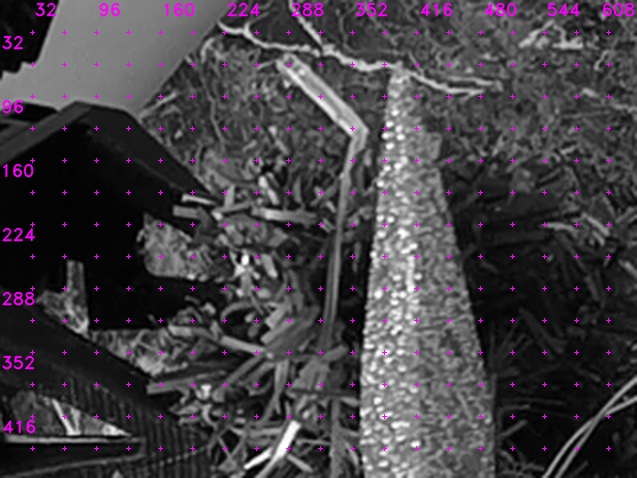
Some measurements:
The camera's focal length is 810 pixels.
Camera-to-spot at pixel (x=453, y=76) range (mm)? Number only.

522

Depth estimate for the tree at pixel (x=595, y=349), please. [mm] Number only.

178

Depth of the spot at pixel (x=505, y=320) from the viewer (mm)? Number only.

171

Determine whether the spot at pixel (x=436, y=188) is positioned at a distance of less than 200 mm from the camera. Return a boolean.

true

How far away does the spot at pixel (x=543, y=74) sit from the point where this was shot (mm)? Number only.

485

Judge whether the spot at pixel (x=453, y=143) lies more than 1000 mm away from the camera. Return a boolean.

false

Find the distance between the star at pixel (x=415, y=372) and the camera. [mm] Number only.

99

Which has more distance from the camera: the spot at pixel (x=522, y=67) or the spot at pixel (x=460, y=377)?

spot at pixel (x=522, y=67)

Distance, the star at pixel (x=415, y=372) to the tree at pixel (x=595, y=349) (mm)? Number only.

95

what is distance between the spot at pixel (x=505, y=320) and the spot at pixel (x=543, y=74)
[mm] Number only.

351

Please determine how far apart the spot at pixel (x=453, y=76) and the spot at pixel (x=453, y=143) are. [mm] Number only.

53

